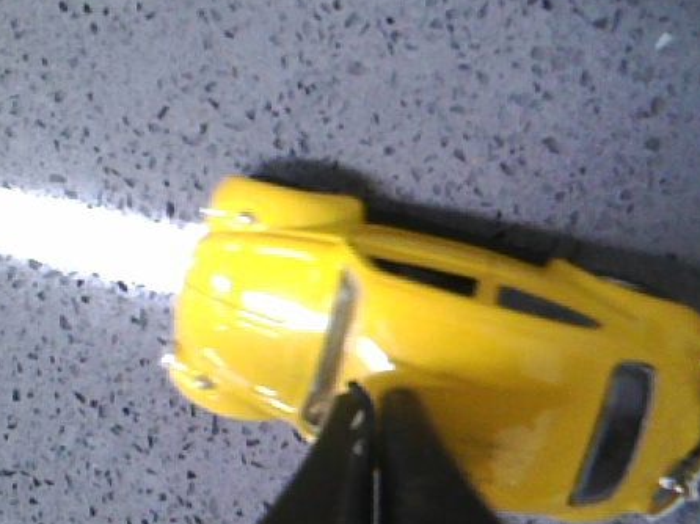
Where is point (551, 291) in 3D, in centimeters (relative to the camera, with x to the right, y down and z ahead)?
(3.5, 0.5, 13.3)

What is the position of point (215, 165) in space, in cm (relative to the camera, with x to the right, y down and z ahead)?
(-2.9, -2.1, 16.7)

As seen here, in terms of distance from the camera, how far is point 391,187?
0.161 m

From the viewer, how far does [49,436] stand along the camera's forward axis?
0.183 meters

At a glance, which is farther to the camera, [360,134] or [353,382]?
[360,134]

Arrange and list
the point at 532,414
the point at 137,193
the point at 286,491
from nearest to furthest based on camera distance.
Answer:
the point at 286,491 → the point at 532,414 → the point at 137,193

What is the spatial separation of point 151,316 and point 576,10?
0.111 m

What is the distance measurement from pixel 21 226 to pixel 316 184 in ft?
0.225

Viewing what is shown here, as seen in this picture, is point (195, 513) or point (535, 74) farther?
point (195, 513)

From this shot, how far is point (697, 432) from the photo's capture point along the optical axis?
13.5 cm

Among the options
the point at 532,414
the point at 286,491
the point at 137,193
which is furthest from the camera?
the point at 137,193

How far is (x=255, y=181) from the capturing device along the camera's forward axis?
0.150 meters

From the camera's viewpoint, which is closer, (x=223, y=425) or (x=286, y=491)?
(x=286, y=491)

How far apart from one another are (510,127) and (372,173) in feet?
0.098

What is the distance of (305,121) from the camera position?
162 mm

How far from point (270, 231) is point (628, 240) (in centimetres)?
7.2

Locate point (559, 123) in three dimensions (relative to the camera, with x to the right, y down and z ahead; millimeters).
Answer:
(42, -28, 153)

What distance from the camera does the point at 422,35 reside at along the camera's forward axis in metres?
0.155

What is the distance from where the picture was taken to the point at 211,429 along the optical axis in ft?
0.577

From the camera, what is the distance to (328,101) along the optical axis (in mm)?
160

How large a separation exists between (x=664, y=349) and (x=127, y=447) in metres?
0.119

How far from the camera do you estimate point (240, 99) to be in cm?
16.4
